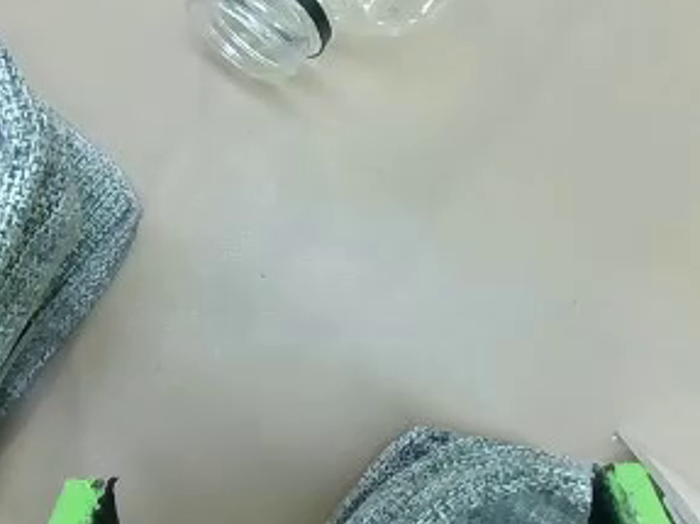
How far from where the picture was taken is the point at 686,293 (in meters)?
0.29

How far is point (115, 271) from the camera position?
0.852 ft

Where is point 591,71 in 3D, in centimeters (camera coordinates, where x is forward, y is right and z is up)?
(29.5, 8.4, 6.6)

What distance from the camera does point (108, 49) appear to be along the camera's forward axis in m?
0.27

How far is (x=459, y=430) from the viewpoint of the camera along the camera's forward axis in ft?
0.89

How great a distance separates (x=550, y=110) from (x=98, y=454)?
0.18 m

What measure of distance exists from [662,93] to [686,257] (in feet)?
0.19

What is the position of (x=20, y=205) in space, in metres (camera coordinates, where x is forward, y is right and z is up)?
(0.152, -0.059, 0.010)

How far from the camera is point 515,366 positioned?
0.28 metres

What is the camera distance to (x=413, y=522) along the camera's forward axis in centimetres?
18.4

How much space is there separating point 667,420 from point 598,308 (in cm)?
4.6

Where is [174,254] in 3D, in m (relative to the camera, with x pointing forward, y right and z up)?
(0.264, -0.053, 0.002)

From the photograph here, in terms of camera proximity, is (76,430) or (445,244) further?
(445,244)

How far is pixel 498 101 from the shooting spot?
28.8 centimetres

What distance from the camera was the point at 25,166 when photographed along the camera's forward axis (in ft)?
0.50

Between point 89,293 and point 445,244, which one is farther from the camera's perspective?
point 445,244

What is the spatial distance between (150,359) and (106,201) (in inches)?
1.93

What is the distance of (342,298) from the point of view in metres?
0.27

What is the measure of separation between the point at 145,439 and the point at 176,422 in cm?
1.1
